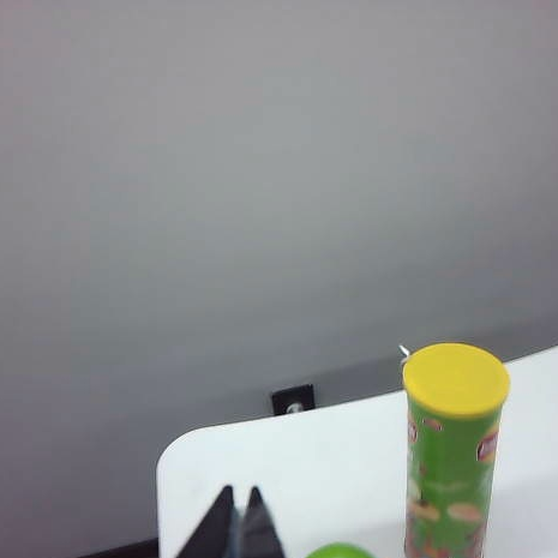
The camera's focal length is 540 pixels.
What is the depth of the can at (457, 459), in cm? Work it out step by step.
Physical size ≈ 6.2 cm
Edges: (408, 459), (493, 459)
Size in the image = 493 - 408 = 85 px
Depth = focal length × physical size / size in the image = 540 × 6.2 / 85 = 39.4 cm
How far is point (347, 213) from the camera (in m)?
0.90
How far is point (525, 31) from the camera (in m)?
0.80
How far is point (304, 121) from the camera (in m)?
0.80
